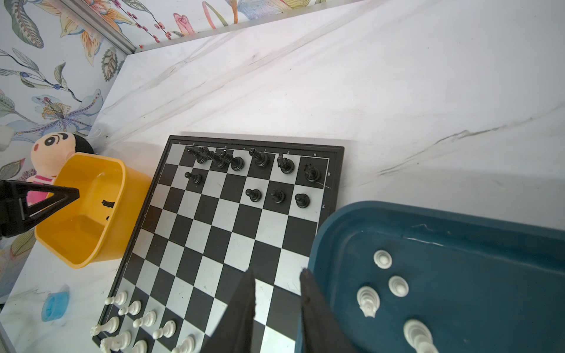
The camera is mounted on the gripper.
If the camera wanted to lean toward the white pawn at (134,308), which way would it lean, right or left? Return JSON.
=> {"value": "left"}
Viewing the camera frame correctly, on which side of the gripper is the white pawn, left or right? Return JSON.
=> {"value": "left"}
